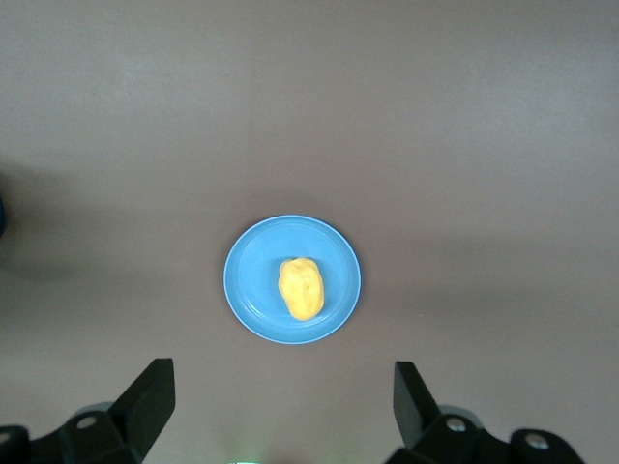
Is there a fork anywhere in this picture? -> No, there's no fork.
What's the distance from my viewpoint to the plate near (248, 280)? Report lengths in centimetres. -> 56.0 cm
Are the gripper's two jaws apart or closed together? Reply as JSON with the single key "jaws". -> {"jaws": "apart"}
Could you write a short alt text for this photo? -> A lumpy yellow item rests on a round blue plate on a plain surface, with black gripper parts at the bottom edge.
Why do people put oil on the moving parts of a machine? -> Oil reduces friction, so the parts move smoothly and wear out more slowly.
